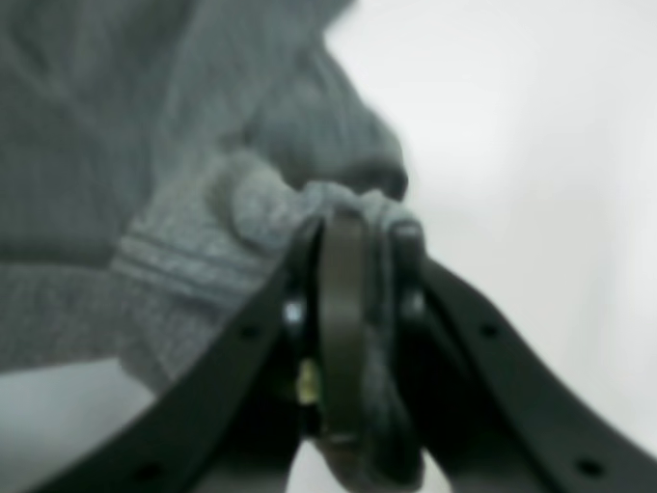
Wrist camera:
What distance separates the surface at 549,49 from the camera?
About 28.0 centimetres.

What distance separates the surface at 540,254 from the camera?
About 23.6 centimetres.

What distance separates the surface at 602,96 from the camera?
About 26.5 centimetres.

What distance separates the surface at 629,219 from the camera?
About 23.7 centimetres.

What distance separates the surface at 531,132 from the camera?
About 26.3 centimetres.

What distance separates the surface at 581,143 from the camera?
About 25.6 centimetres.

